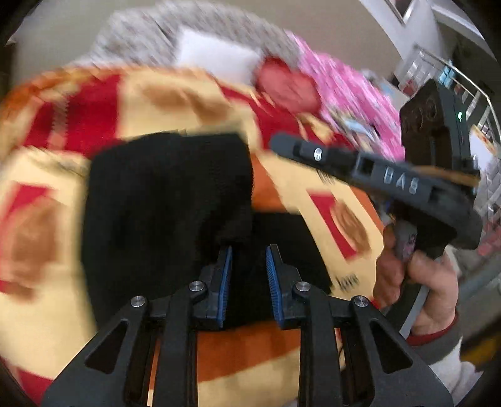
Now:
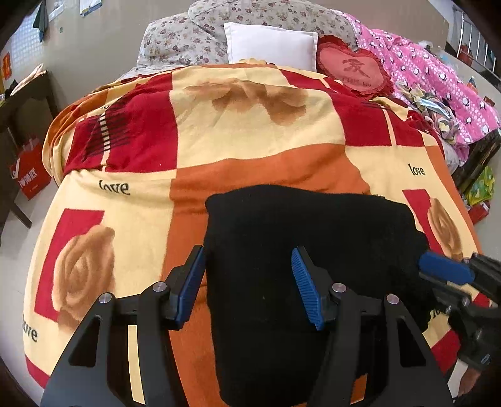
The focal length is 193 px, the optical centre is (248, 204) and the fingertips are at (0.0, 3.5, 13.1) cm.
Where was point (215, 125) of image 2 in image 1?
[151, 122]
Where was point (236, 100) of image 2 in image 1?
[173, 104]
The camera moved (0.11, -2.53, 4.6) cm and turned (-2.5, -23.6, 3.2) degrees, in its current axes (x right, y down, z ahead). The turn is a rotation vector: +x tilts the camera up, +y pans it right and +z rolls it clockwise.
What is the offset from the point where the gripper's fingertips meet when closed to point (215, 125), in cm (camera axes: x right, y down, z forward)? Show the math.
In image 1: (151, 122)
Lens distortion: too large to triangulate
Estimated depth ~ 25.6 cm
Right of the camera ~ -4.7 cm
Down from the camera ~ -11.3 cm
From the fingertips = (right, down, depth) - fingertips = (-4.7, -11.3, 25.6) - (0.0, 3.5, 13.1) = (-4.7, -14.8, 12.5) cm
Is that point where the fingertips would close? no
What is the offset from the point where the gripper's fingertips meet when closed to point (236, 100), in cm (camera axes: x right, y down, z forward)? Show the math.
In image 1: (173, 104)
Lens distortion: too large to triangulate
Estimated depth ~ 25.1 cm
Right of the camera ~ -1.7 cm
Down from the camera ~ -15.2 cm
From the fingertips = (right, down, depth) - fingertips = (-1.7, -15.2, 25.1) - (0.0, 3.5, 13.1) = (-1.7, -18.7, 12.0) cm
Is that point where the fingertips would close? no
